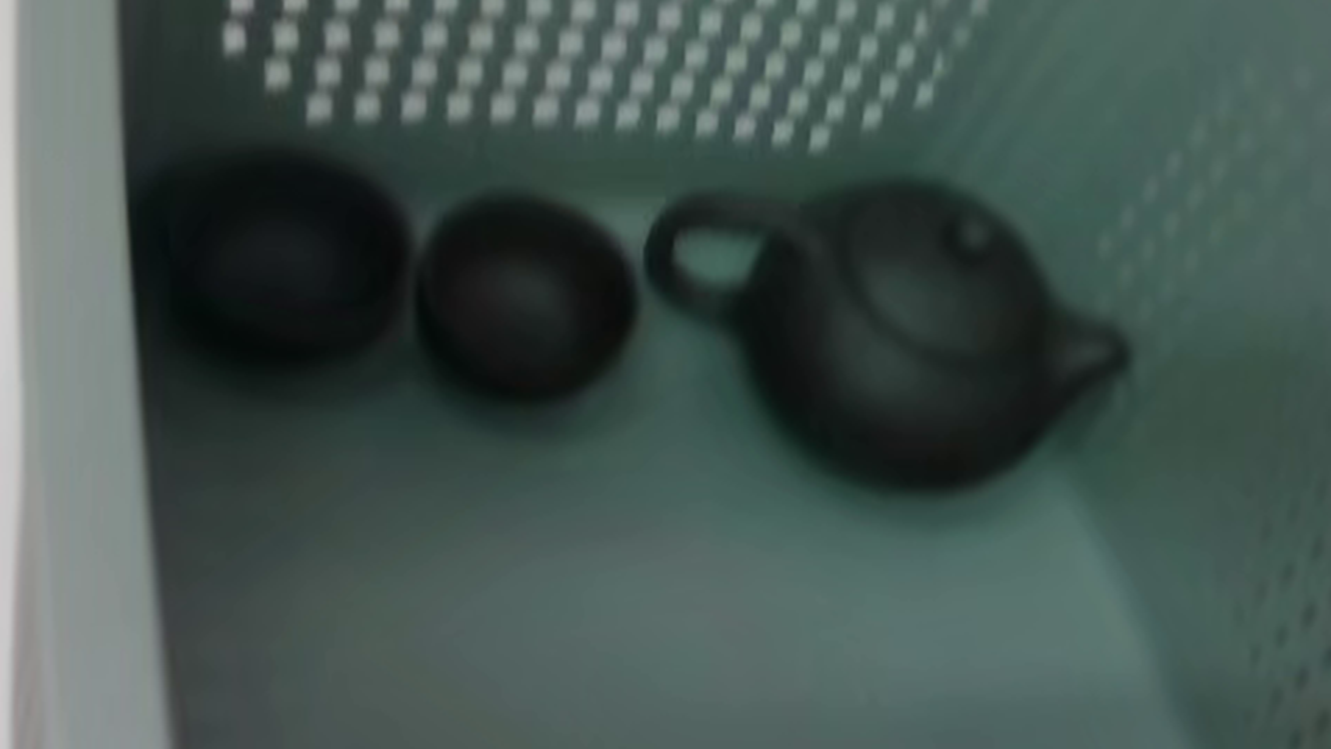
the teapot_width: 85 millimeters
